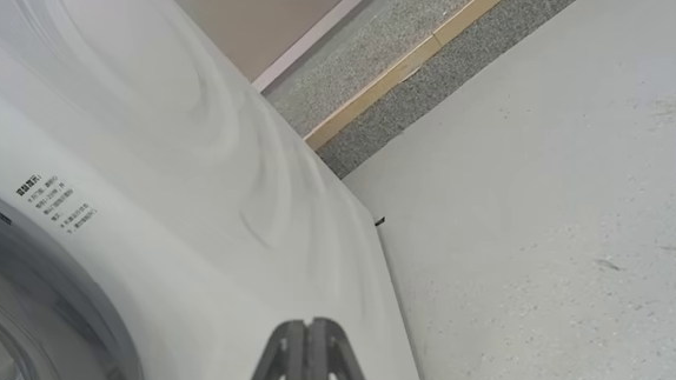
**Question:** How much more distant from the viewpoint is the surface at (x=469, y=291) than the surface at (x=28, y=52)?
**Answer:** 339 mm

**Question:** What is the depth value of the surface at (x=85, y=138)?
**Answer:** 401 mm

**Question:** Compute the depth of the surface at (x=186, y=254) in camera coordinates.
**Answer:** 432 mm

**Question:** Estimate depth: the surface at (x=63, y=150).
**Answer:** 381 mm

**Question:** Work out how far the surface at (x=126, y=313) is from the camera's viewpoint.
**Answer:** 453 mm

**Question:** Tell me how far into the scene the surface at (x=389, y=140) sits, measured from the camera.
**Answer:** 1142 mm

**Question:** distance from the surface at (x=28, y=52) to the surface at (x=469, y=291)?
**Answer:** 563 mm

